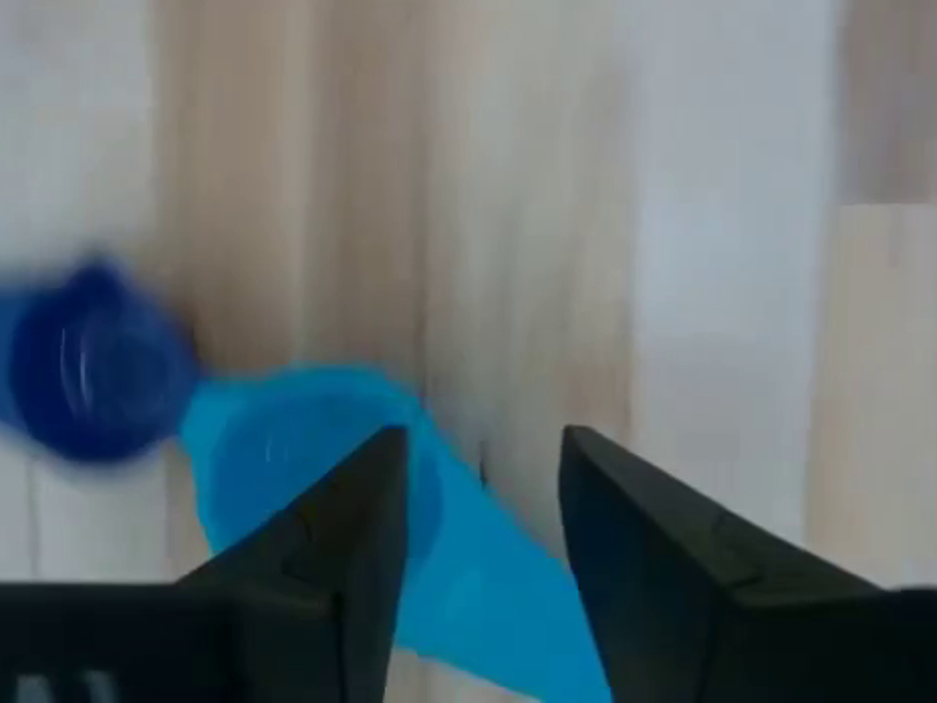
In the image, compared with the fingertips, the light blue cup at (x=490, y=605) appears lower.
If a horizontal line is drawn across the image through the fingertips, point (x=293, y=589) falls below it.
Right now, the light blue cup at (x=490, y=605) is 6 cm from the gripper tips.
